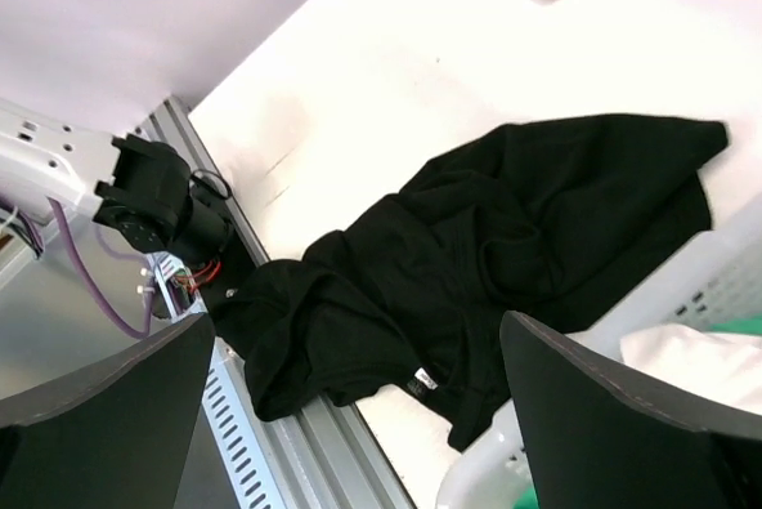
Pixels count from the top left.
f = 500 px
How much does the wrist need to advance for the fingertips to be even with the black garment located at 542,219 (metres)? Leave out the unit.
0.178

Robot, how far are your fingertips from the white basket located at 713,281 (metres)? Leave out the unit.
0.198

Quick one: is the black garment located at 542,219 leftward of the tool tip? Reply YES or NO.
NO

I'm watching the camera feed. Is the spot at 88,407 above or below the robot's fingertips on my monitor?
below

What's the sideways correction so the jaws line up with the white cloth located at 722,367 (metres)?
0.148 right

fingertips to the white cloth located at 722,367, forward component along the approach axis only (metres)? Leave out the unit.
0.015

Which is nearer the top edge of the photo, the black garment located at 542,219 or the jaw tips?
the black garment located at 542,219

